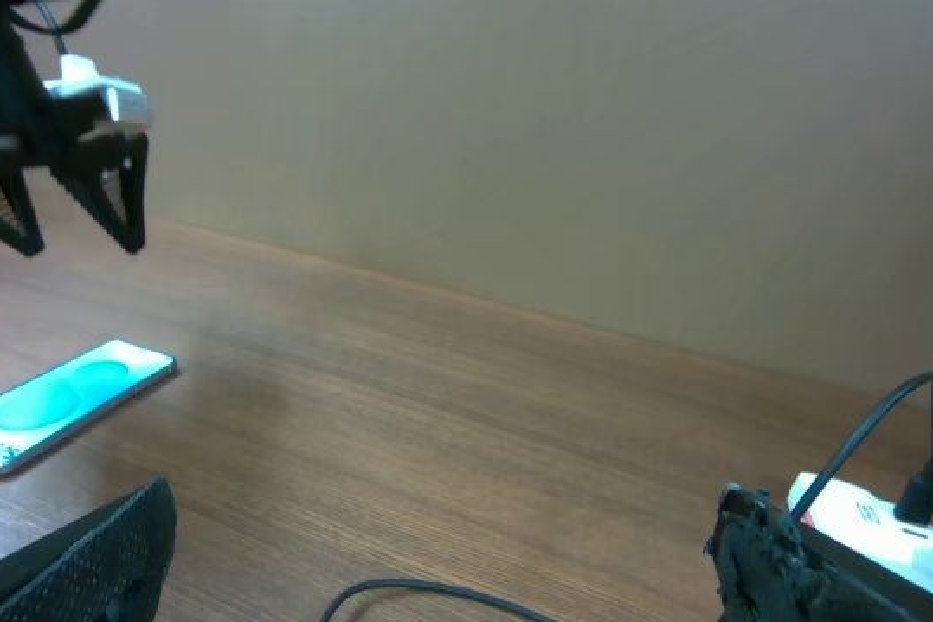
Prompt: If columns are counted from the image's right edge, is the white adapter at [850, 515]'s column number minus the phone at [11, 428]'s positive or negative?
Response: negative

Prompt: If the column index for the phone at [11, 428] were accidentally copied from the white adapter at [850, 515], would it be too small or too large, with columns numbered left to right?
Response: too large

